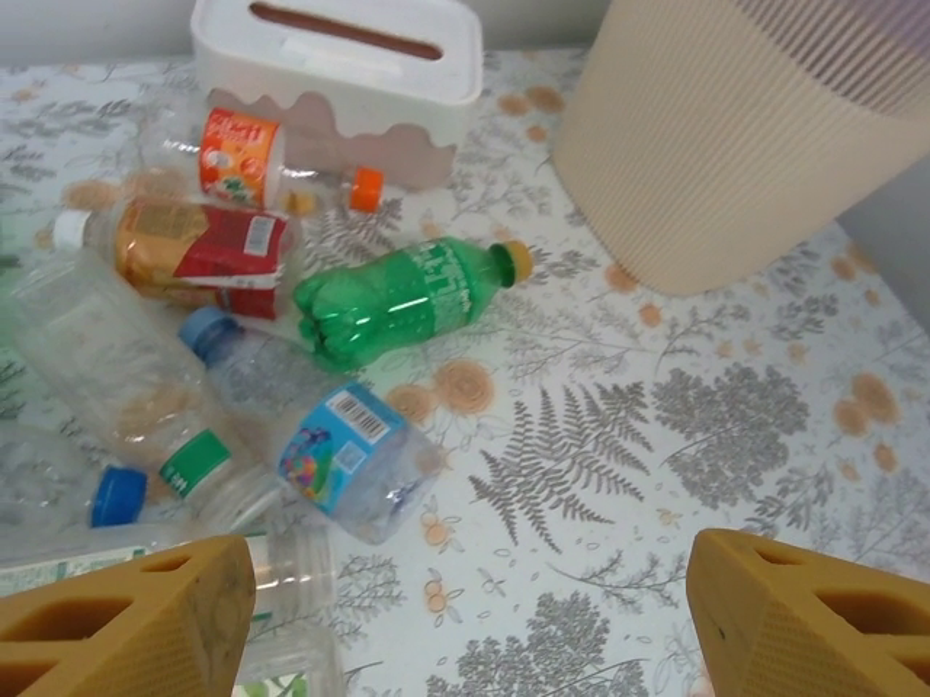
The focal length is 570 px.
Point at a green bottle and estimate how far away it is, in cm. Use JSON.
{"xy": [411, 296], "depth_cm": 33.8}
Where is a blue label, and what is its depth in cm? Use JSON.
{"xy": [340, 434], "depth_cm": 27.7}
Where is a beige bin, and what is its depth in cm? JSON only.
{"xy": [728, 124], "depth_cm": 34.4}
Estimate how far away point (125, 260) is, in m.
0.31
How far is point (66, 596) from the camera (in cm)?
7.1
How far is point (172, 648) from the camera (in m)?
0.07
